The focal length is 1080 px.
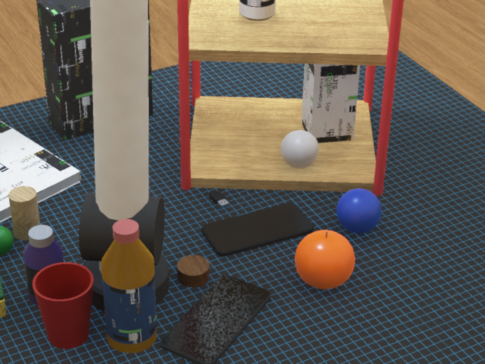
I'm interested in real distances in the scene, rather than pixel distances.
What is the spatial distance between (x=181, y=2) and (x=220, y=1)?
18.4cm

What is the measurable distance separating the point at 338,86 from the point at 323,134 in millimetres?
85

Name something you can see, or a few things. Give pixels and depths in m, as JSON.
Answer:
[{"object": "USB stick", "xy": [218, 199], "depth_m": 1.575}, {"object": "phone", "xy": [257, 229], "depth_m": 1.516}]

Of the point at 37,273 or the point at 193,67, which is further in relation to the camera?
the point at 193,67

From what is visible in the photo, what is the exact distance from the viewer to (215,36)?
151.5 cm

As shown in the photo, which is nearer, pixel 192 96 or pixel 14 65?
pixel 192 96

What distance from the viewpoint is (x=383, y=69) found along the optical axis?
1919mm

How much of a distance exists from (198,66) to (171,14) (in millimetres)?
2202

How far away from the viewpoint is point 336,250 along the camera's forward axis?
1.385 m

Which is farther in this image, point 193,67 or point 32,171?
point 193,67

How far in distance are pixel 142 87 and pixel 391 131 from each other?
601 mm

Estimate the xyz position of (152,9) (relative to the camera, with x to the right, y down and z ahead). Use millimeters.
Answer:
(-327, -627, 3942)

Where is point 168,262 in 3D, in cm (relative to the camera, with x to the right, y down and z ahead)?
(-10.0, 10.8, 146.6)

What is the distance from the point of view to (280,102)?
70.27 inches

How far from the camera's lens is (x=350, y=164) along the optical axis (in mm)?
1637

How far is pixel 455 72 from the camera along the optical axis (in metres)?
3.589

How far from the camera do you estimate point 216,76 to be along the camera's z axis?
6.198 ft

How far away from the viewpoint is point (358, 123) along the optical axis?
5.689 feet
